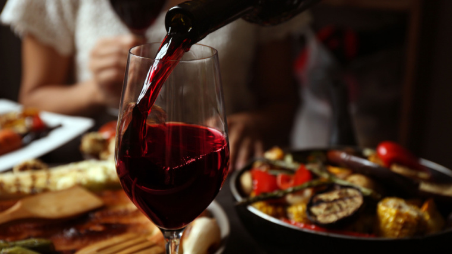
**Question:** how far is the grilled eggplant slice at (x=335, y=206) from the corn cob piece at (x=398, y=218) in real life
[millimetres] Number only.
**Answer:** 70

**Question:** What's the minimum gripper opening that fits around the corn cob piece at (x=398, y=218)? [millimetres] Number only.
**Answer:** 43

